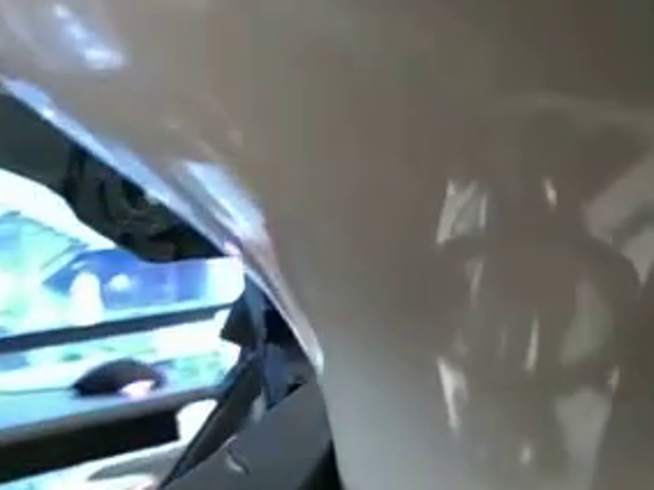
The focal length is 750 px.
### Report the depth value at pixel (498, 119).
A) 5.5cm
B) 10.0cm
A

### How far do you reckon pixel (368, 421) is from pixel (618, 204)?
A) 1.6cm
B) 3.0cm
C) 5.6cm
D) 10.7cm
B

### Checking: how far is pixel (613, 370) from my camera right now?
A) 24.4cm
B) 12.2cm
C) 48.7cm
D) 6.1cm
D

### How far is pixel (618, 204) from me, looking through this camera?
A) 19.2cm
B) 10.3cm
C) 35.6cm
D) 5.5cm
D

